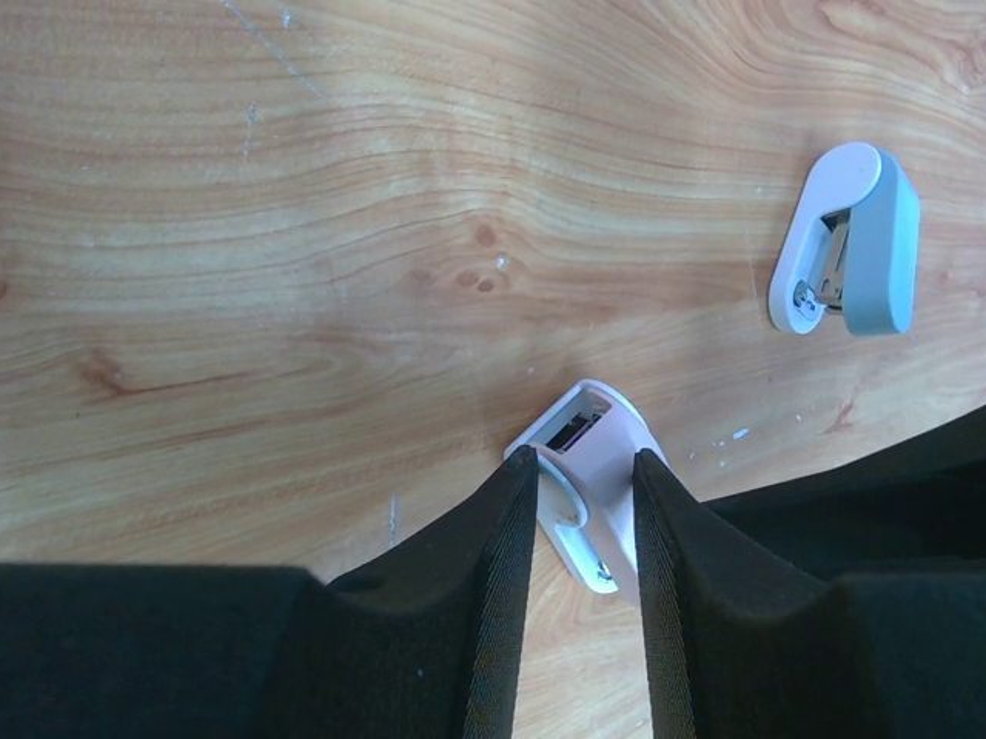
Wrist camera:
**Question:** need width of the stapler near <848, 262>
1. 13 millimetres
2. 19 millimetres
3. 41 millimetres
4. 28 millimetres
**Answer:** 3

